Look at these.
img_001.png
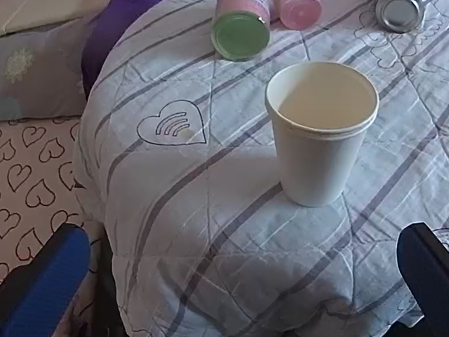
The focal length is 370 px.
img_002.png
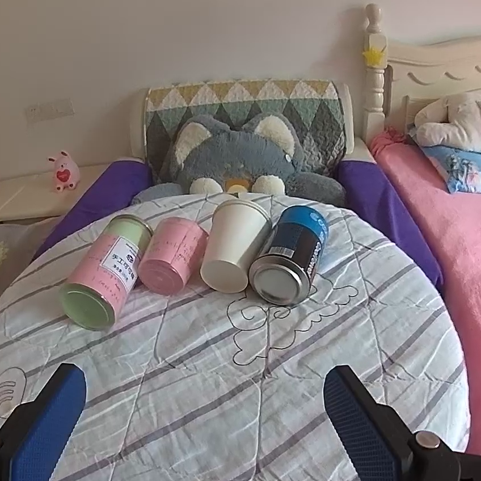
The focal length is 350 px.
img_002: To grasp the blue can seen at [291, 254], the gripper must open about 57 millimeters.
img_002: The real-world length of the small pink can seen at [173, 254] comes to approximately 90 millimeters.
